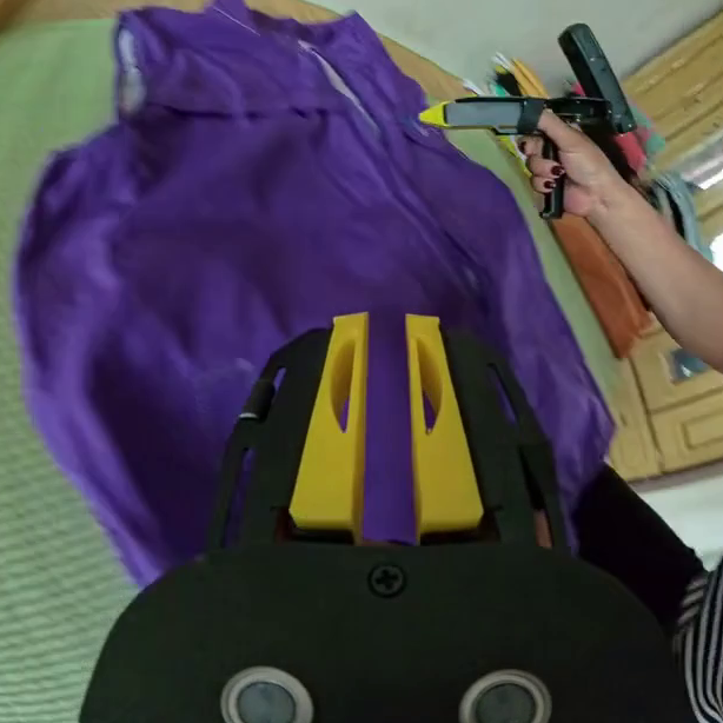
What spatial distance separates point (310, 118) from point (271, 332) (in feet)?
0.777

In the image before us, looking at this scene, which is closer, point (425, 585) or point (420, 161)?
point (425, 585)

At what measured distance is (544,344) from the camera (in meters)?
0.357

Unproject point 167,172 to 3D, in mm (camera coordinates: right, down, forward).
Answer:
(-140, -129, 189)

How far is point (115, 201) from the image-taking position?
166mm

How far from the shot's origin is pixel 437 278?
0.288 meters

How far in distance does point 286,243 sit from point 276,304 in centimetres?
5.4

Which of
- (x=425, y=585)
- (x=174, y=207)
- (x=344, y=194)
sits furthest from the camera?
(x=344, y=194)

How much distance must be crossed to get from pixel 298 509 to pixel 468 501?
1.45 inches

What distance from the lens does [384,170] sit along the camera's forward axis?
304 millimetres

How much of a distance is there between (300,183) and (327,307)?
0.120 metres

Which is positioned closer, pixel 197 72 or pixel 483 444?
pixel 483 444

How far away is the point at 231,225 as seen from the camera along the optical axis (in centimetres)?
21.0

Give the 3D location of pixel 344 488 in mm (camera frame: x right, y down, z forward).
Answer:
(-4, 28, 72)

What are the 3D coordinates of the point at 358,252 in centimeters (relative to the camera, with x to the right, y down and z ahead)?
(-0.3, -8.7, 25.8)

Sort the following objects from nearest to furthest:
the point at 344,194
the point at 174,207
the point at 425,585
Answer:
the point at 425,585 < the point at 174,207 < the point at 344,194

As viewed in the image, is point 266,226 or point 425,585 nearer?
point 425,585

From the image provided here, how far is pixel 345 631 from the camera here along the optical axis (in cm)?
4.4

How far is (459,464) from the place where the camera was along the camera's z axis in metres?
0.075

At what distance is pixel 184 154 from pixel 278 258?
11.3 centimetres

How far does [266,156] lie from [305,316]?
0.148 m

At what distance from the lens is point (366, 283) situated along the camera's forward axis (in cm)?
25.0

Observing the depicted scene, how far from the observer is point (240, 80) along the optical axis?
241 mm
